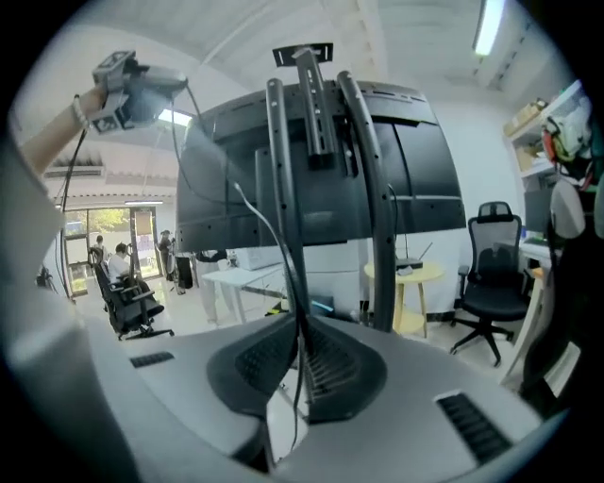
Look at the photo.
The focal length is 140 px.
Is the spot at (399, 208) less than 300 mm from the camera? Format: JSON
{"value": false}

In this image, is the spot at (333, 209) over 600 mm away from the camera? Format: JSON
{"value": false}

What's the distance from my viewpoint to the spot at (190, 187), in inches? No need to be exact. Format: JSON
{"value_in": 19}

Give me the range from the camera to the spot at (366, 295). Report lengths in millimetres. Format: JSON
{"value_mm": 1280}

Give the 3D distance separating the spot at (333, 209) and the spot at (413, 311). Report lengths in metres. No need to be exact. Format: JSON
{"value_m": 1.30}

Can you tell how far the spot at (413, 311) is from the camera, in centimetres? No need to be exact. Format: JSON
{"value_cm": 98}

